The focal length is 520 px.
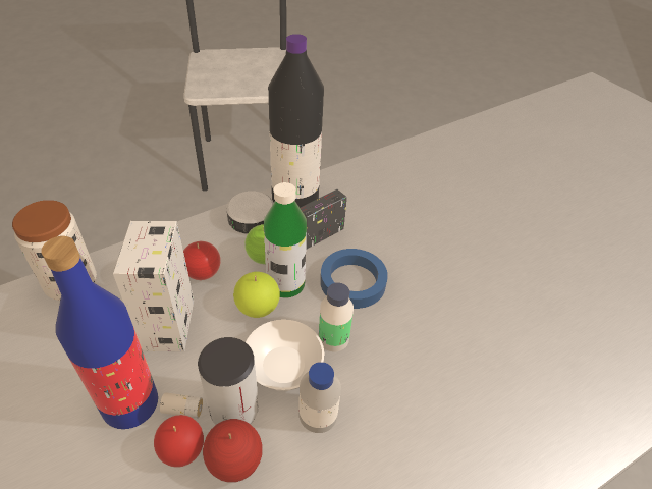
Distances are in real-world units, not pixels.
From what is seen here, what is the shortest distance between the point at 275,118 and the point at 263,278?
25.7cm

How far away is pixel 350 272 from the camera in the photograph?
0.870 m

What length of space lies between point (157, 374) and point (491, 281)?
539mm

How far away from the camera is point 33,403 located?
67.8 cm

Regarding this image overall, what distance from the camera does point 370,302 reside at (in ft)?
2.678

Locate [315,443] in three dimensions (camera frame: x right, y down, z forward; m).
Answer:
(-0.014, 0.253, 0.666)

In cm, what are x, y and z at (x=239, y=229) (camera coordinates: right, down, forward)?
(-15.1, -2.6, 91.0)

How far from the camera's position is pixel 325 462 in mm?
651

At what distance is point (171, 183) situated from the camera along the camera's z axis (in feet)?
7.662

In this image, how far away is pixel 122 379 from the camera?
58.9 centimetres

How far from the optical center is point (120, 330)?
547mm

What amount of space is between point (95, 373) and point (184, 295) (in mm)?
201

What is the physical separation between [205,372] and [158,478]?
0.156 meters

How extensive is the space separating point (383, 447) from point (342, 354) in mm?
143

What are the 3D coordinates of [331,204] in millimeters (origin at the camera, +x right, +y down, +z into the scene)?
(9, -66, 869)

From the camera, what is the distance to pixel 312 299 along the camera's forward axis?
827mm

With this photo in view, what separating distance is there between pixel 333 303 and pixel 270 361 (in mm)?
133

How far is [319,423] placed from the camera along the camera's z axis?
0.656 meters
